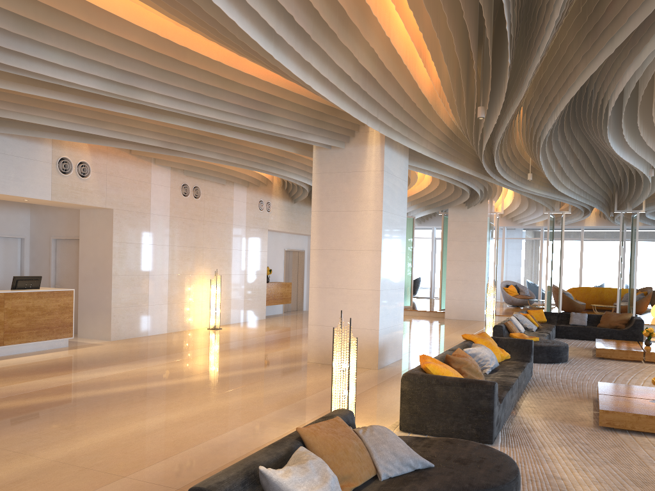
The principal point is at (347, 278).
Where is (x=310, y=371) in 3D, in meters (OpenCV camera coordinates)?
(-0.55, 1.42, 8.60)

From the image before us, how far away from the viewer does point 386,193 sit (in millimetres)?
9011

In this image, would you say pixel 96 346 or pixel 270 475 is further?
pixel 96 346

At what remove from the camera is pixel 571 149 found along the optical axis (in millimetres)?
11137

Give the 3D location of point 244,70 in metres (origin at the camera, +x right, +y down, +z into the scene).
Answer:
(-1.23, -2.51, 6.83)

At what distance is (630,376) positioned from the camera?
8.87 metres

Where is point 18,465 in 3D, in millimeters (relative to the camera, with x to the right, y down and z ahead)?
(-2564, 1458, 4423)

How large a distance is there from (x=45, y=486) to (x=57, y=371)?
4.49m

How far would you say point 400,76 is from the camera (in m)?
6.86

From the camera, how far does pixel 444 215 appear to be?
18584 millimetres

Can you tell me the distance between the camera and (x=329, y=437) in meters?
3.43

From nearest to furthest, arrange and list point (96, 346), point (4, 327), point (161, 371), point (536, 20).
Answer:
1. point (536, 20)
2. point (161, 371)
3. point (4, 327)
4. point (96, 346)

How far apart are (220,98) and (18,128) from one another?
12.5ft

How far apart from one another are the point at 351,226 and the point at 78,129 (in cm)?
433

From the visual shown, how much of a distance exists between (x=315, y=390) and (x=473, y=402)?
2.65 m

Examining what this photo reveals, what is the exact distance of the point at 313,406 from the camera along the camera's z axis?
6520 mm

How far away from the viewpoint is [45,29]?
542 centimetres

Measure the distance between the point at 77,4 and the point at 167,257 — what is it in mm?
7783

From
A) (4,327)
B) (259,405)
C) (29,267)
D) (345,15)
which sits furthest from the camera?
(29,267)

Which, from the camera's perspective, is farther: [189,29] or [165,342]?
[165,342]

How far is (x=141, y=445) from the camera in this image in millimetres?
4961

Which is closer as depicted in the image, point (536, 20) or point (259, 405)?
point (536, 20)

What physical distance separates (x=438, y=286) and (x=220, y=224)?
14025mm
